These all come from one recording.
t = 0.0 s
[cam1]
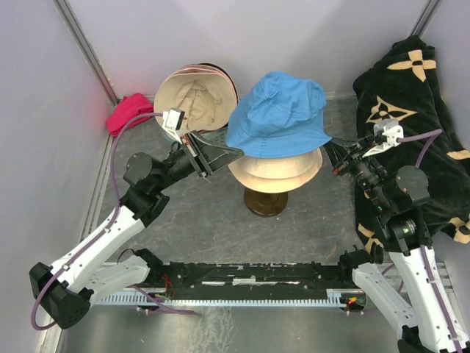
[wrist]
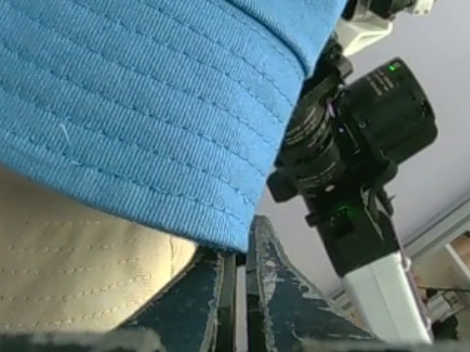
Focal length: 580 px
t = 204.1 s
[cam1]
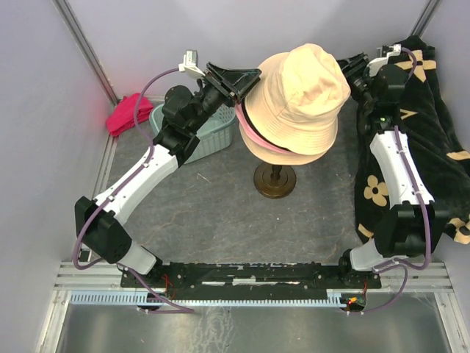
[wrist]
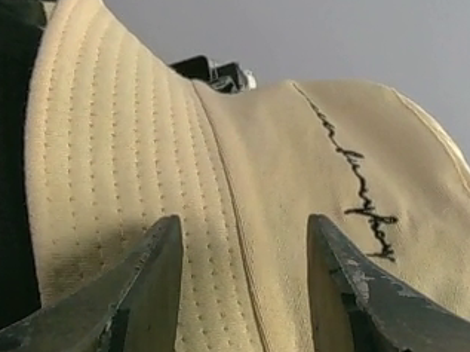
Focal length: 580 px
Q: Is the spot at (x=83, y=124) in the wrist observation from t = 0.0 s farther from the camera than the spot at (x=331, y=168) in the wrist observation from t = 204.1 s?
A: No.
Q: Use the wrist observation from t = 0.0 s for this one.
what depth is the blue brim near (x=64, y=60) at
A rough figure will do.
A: 105 mm.
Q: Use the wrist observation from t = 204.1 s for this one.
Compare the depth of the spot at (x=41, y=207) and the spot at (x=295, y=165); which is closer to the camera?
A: The spot at (x=41, y=207).
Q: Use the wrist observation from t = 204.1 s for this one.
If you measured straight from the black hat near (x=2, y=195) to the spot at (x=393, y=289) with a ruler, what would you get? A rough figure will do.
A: 99 mm.
